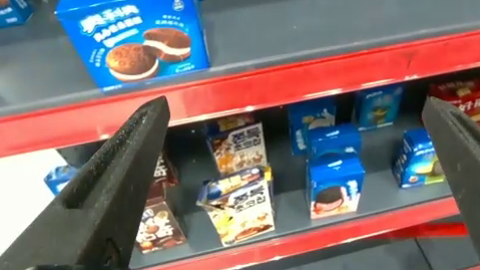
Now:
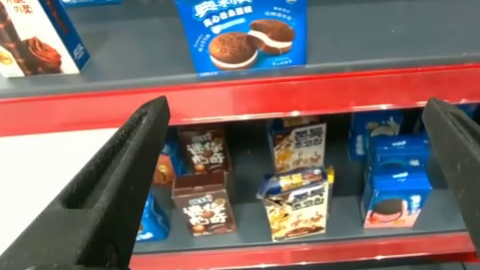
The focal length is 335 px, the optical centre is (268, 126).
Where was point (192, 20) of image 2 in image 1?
[82, 36]
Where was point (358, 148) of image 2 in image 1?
[299, 143]
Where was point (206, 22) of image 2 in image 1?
[97, 37]
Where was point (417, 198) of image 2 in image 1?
[353, 183]
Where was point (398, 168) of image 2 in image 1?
[333, 157]
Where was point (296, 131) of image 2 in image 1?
[233, 134]
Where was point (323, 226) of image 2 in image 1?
[271, 223]
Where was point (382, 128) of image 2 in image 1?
[318, 121]
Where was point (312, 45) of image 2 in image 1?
[217, 48]
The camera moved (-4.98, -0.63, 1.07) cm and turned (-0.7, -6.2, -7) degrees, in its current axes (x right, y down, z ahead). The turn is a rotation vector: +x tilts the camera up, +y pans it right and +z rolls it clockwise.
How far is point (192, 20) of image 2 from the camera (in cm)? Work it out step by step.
Match in image 1: (82, 36)
Lens distortion: small
With the camera's turn undone = (82, 36) rotated by (0.7, 6.2, 7) degrees = (138, 17)
Shift in x = 138 - 192 = -54 px
Pixels from centre = 138 - 268 = -130 px
Depth = (focal length * move right - pixels from centre * move ahead) / shift = (335 * (-4.98) - (-130) * 1.07) / (-54) = (-1668.3 - (-139.1)) / (-54) = -1529.2 / (-54) = 28.3 cm
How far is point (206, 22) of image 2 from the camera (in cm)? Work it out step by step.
Match in image 1: (97, 37)
Lens distortion: small
With the camera's turn undone = (97, 37) rotated by (0.7, 6.2, 7) degrees = (151, 20)
Shift in x = 151 - 206 = -55 px
Pixels from centre = 151 - 268 = -117 px
Depth = (focal length * move right - pixels from centre * move ahead) / shift = (335 * (-4.98) - (-117) * 1.07) / (-55) = (-1668.3 - (-125.19)) / (-55) = -1543.11 / (-55) = 28.1 cm
